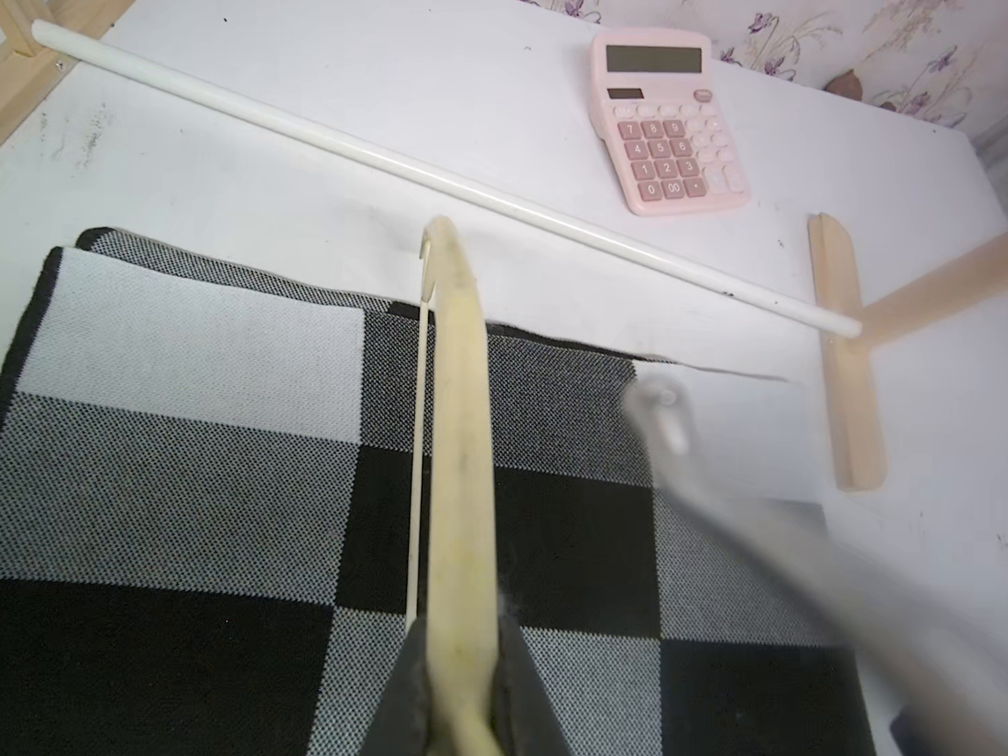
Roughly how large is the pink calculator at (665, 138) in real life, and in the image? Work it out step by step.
Physical size ≈ 15.2 cm
Edges: (637, 29), (685, 212)
Size in pixels = √((685 - 637)² + (212 - 29)²) = 189 px
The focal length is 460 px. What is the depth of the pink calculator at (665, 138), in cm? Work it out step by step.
Distance from the camera = focal length · physical size / size in pixels = 460 · 15.2 / 189 = 37.0 cm
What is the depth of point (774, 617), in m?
0.26
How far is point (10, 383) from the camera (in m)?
0.21
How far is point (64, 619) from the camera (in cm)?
19.3
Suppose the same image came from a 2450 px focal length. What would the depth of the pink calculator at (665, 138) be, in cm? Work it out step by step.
Distance from the camera = focal length · physical size / size in pixels = 2450 · 15.2 / 189 = 197.0 cm
